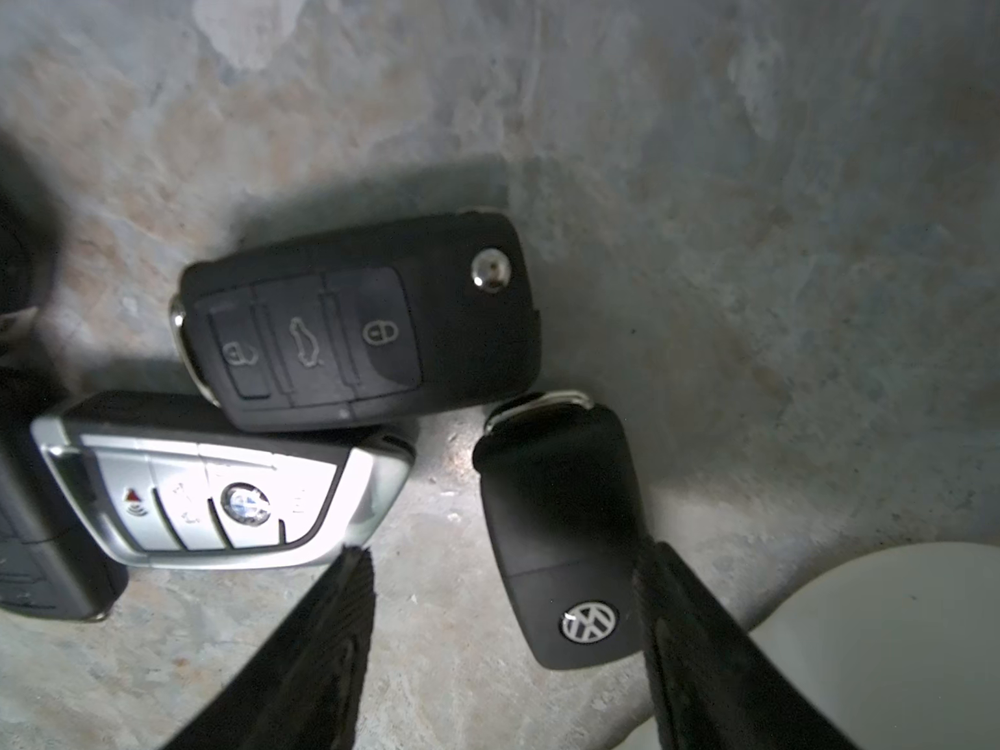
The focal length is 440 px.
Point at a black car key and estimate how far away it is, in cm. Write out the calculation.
Location: (358, 326)
Edge pixels: (184, 360), (530, 294)
Size in pixels = √((530 - 184)² + (360 - 294)²) = 352 px
Actual size ≈ 6.6 cm
Distance from the camera = focal length × actual size / size in pixels = 440 × 6.6 / 352 = 8.2 cm
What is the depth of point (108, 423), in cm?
8.9
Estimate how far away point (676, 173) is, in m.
0.086
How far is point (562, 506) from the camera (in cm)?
9.0
